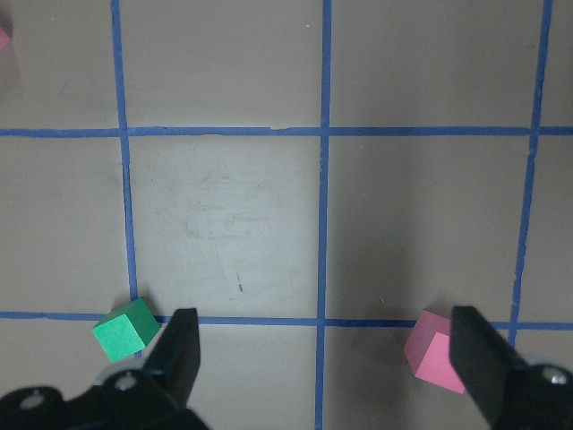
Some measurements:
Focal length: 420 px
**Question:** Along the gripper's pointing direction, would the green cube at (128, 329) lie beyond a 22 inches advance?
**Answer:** no

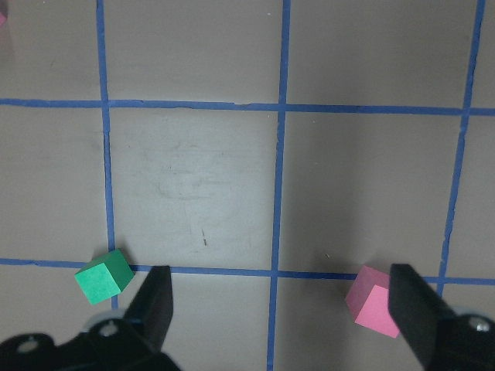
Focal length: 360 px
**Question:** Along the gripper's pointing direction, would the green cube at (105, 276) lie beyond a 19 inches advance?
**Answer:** no

